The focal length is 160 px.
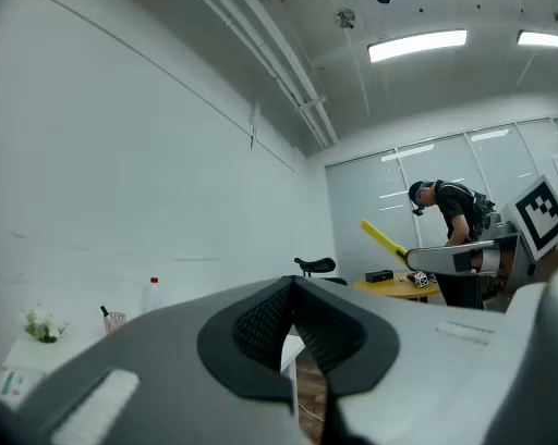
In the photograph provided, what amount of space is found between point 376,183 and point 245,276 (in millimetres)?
1885

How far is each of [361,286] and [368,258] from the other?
27.67 inches

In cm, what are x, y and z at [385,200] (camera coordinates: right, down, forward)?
(132.2, -24.8, 180.2)

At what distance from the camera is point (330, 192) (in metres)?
2.20

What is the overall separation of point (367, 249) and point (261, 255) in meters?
1.34

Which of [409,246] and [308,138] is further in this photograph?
[308,138]

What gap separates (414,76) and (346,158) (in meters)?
2.05

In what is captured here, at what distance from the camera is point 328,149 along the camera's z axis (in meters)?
2.28

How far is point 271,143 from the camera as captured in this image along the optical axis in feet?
5.36

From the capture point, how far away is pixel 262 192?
140.2cm

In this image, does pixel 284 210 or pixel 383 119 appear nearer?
pixel 284 210

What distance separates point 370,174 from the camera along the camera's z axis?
193.4 cm

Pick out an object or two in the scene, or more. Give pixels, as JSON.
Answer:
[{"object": "knife", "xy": [384, 239]}]

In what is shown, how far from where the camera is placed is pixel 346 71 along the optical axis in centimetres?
173.7

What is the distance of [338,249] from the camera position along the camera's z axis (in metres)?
2.04

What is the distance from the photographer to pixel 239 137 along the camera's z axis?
121.8 centimetres

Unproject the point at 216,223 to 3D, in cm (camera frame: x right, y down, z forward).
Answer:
(-38.3, 1.1, 98.5)

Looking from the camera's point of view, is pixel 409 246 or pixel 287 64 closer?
pixel 287 64
